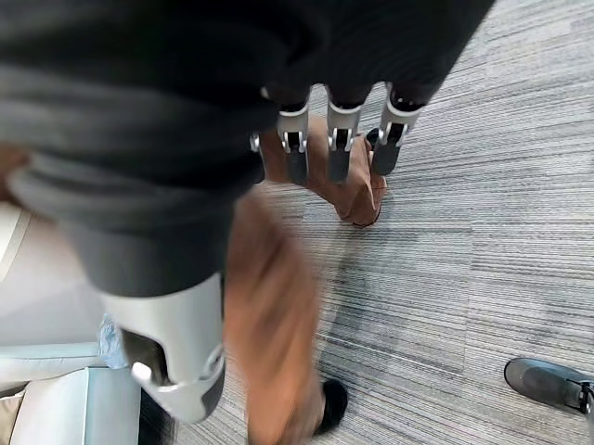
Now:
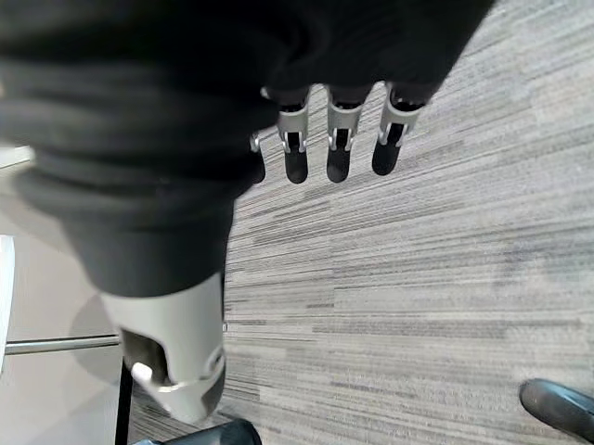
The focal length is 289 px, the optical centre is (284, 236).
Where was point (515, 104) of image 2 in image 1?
hidden
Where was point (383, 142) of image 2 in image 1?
on the gripper
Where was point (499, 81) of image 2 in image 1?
hidden
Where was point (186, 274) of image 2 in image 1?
on the gripper
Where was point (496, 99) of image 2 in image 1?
hidden
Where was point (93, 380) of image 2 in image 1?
hidden
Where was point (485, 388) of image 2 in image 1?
[395, 269]
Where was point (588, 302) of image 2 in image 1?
[482, 201]
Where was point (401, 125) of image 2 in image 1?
on the gripper
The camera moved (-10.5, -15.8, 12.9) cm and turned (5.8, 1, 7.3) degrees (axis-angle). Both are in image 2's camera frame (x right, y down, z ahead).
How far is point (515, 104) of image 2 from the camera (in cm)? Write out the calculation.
In image 1: hidden, so can't triangulate
Depth ~ 54.3 cm
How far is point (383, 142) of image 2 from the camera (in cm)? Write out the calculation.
In image 1: it moves with the camera, so can't triangulate
Depth ~ 14.8 cm
